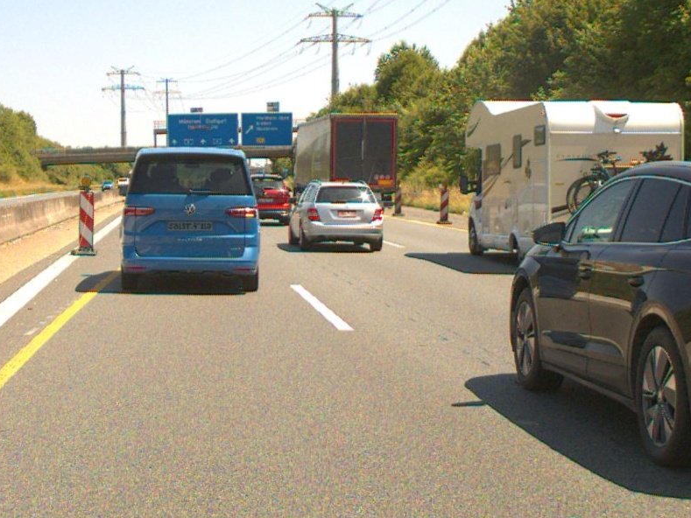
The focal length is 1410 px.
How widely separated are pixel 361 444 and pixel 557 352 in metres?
2.23

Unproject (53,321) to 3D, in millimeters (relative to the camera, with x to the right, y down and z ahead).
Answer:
(-3033, 626, 14578)

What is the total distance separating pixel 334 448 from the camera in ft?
26.6

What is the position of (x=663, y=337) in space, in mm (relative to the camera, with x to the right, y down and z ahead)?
(1749, 408, 8055)

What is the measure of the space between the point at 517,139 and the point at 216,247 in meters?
8.95

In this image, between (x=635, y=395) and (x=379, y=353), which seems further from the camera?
(x=379, y=353)

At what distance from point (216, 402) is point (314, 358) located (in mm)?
2523

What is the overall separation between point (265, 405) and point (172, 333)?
4258mm

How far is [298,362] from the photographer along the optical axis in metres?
11.7

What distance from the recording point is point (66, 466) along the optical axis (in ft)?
24.3

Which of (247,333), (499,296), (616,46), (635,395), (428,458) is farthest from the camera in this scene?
(616,46)

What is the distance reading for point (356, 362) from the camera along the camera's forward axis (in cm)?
1180

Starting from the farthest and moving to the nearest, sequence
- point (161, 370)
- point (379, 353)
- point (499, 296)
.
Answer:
point (499, 296) > point (379, 353) > point (161, 370)

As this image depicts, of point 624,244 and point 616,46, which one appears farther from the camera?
point 616,46

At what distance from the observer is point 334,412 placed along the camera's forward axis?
928 centimetres

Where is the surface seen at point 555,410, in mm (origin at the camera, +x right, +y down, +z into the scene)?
(1382, 954, 9615)

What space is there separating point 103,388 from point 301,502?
3729 millimetres

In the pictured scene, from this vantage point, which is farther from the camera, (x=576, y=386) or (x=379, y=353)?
(x=379, y=353)

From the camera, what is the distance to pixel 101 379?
1074cm

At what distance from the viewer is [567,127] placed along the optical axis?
23.1 meters

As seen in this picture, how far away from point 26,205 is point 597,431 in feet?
103

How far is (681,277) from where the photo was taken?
7.72 metres

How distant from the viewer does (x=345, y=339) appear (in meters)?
13.5
